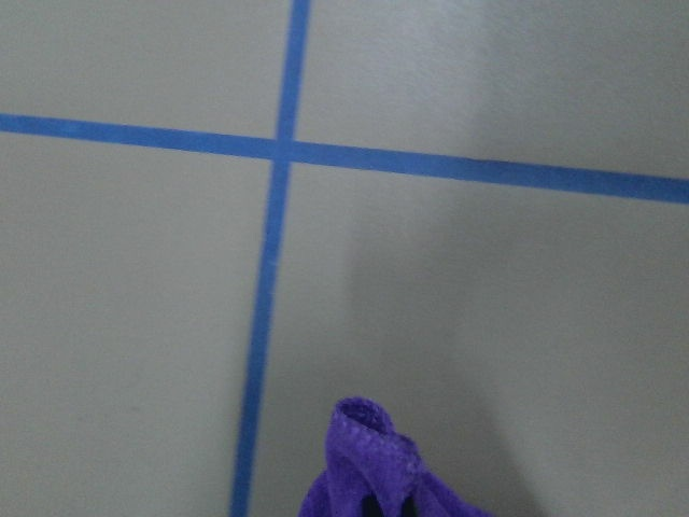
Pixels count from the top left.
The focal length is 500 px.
Which object, the point at (146, 282) or the point at (338, 428), has more distance to the camera?
1: the point at (338, 428) 2: the point at (146, 282)
Answer: 2: the point at (146, 282)
From the viewpoint of this shot, is the point at (228, 416) under 13cm away?
1: Yes 2: No
Answer: 2: No
What's the depth to the point at (440, 28)?
1: 14cm 2: 22cm
Answer: 2: 22cm
Which of the point at (598, 256) and the point at (181, 471) is the camera farther from?
1: the point at (181, 471) 2: the point at (598, 256)
Answer: 1: the point at (181, 471)
Depth reading at the point at (317, 290)?
1: 50cm 2: 23cm
Answer: 2: 23cm
How distant is the point at (338, 428) from the point at (440, 28)?
1: 18cm 2: 26cm 3: 8cm 4: 12cm
Answer: 1: 18cm
